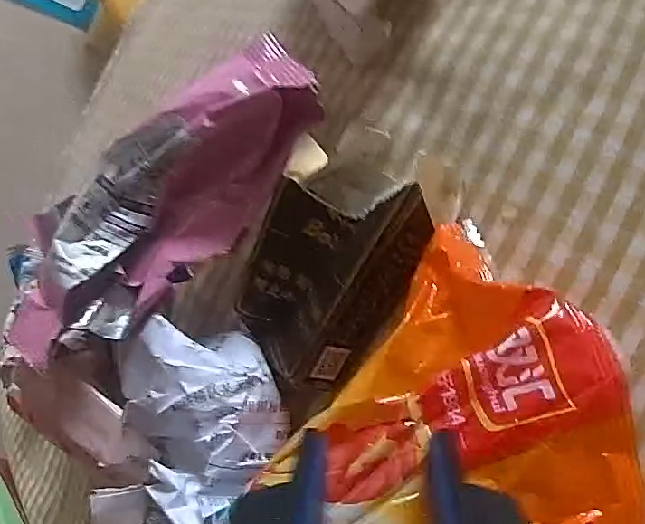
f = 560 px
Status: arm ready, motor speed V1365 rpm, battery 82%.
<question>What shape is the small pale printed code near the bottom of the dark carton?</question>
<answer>Roughly square</answer>
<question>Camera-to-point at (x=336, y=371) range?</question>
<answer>0.18 m</answer>
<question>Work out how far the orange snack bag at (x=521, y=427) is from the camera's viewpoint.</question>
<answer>0.11 m</answer>
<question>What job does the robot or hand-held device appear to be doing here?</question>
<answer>It seems to be picking up discarded wrappers and packaging.</answer>
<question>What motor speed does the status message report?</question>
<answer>The reported motor speed is V1365 rpm.</answer>
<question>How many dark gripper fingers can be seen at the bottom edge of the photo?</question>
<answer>Two gripper fingers can be seen.</answer>
